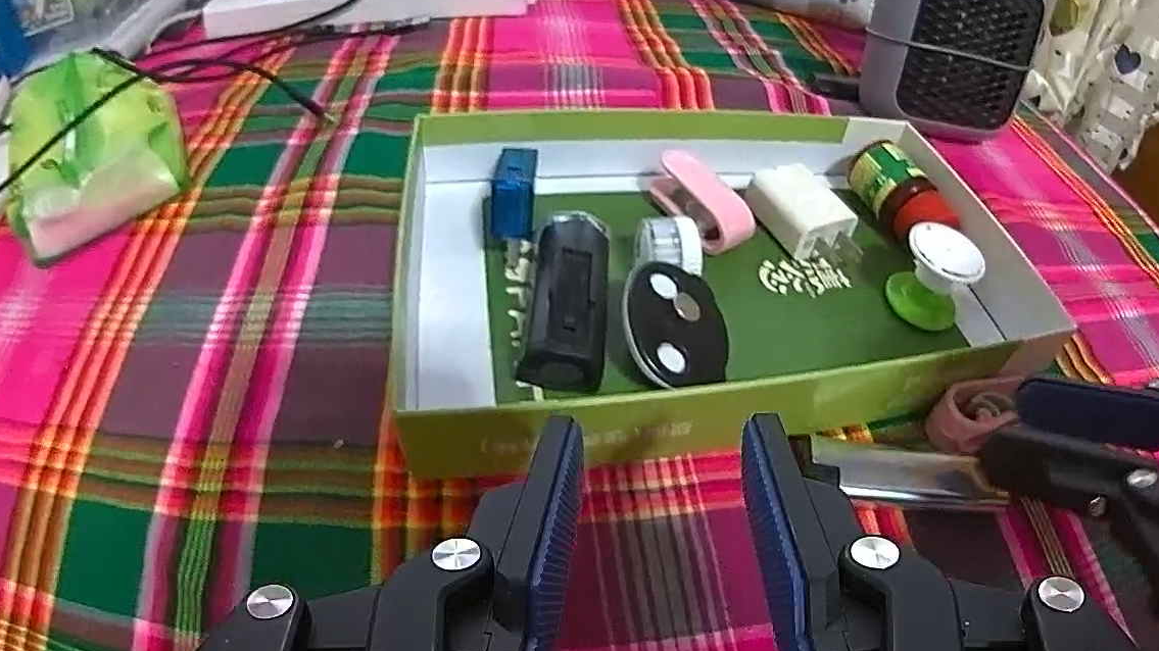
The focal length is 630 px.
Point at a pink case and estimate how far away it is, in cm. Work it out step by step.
Location: (689, 192)
Edges: (661, 164), (740, 242)
Apparent span = √((740 - 661)² + (242 - 164)²) = 111 px
Real span ≈ 4.5 cm
Depth = focal length · real span / apparent span = 630 · 4.5 / 111 = 25.5 cm
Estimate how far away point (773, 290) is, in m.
0.245
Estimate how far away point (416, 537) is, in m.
0.152
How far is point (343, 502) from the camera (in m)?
0.155
